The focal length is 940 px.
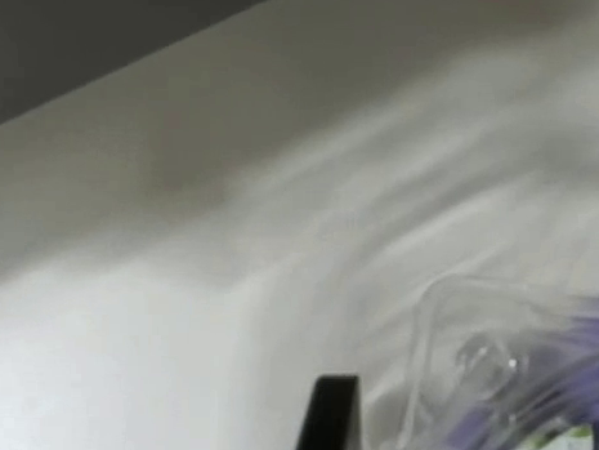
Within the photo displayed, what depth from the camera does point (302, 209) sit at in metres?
0.213

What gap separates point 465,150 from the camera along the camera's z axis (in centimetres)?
22.4

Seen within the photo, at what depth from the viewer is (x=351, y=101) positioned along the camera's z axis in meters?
0.212

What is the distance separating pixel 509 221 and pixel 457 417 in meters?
0.051

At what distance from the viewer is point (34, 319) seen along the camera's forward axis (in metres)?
0.197

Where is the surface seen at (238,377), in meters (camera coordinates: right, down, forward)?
(-0.013, 0.034, 0.215)

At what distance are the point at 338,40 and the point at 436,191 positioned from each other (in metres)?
0.042

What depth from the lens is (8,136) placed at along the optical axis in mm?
190

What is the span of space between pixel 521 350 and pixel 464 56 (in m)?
0.076

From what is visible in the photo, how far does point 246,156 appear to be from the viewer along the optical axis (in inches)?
8.12

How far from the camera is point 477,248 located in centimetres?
23.0

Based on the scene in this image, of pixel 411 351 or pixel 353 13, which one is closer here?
pixel 353 13

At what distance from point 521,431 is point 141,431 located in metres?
0.092

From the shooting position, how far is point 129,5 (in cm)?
19.3

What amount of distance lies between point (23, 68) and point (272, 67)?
4.8cm

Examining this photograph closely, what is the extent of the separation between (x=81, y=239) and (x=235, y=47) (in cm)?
5.0

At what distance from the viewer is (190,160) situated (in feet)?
0.665

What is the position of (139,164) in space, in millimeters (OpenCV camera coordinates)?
(-31, -12, 199)

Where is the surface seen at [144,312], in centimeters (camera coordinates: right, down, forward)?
(-3.2, 1.9, 20.5)

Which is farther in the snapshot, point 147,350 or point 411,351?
point 411,351
